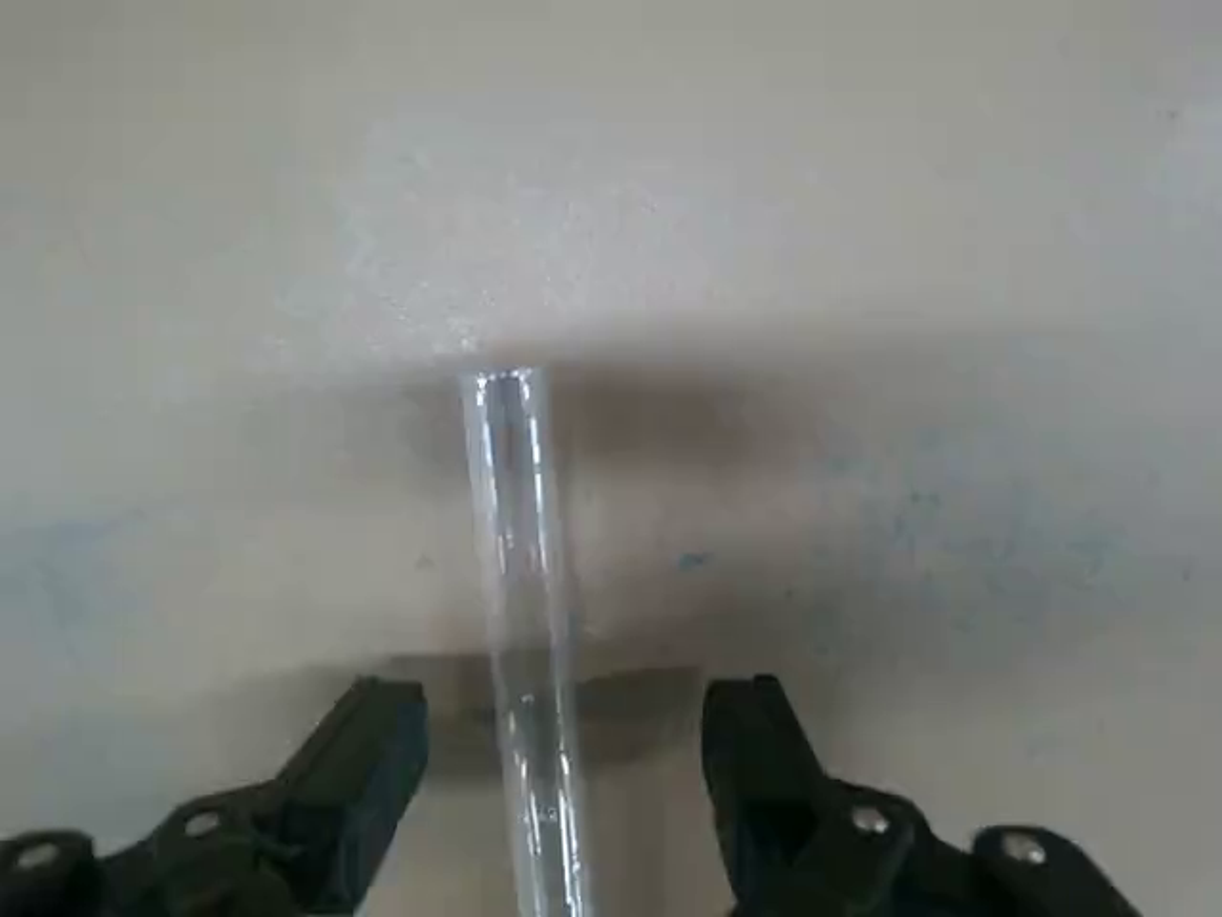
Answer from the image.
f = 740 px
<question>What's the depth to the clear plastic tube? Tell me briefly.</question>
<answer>Estimated at 16.3 centimeters.</answer>
